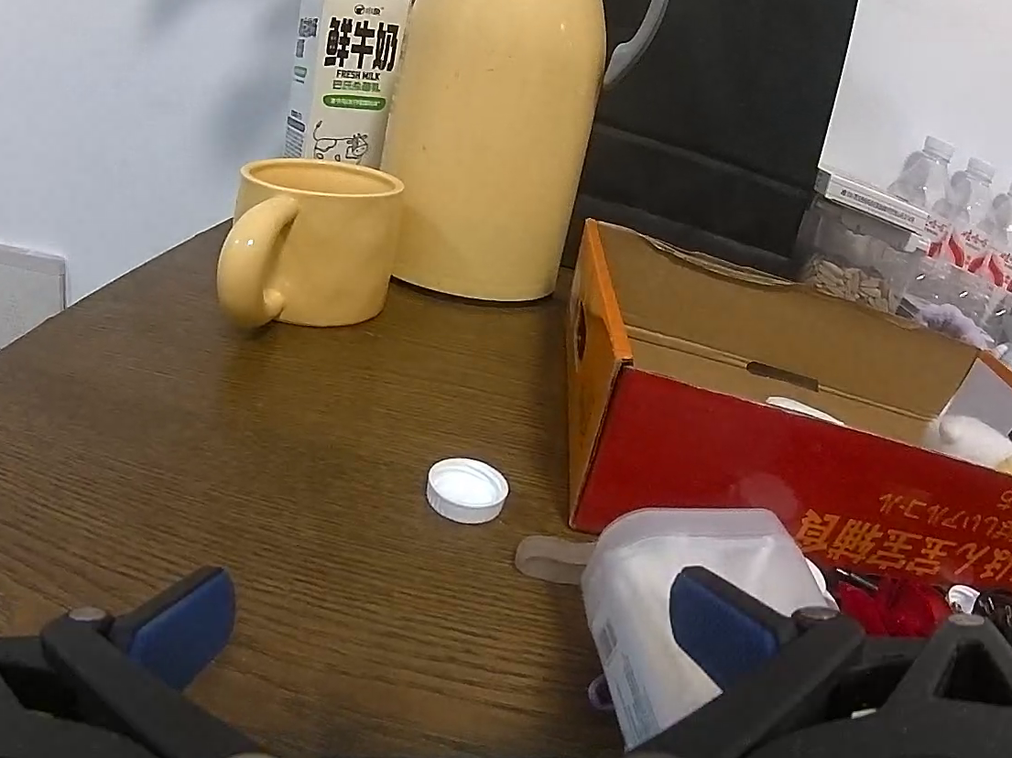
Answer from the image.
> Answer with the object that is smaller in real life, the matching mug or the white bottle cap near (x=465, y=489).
white bottle cap
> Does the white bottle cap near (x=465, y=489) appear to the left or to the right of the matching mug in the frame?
right
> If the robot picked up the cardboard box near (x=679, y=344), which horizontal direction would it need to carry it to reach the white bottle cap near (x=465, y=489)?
left
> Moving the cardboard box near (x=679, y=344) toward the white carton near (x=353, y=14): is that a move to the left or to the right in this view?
left
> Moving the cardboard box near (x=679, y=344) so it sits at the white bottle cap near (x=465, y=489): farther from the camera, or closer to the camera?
closer
